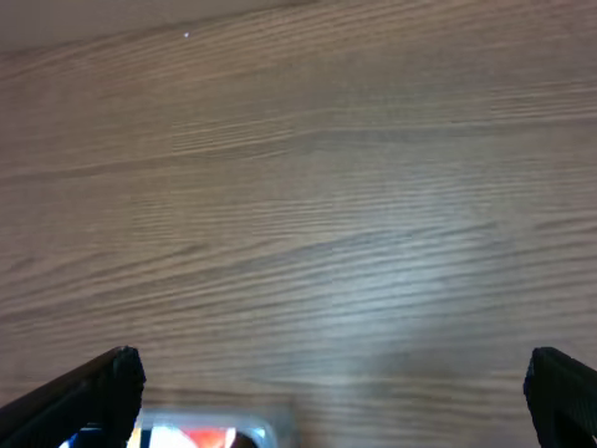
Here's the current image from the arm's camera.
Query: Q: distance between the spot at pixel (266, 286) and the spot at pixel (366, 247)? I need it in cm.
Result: About 9.6 centimeters, straight-line.
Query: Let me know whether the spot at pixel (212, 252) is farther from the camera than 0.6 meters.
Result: No
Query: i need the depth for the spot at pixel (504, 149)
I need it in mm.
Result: I'd say 344 millimeters.
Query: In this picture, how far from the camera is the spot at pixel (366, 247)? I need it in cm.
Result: Somewhere near 35.3 centimeters.
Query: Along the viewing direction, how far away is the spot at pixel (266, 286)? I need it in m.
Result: It's 0.366 meters away.
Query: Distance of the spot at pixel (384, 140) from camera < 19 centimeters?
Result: No
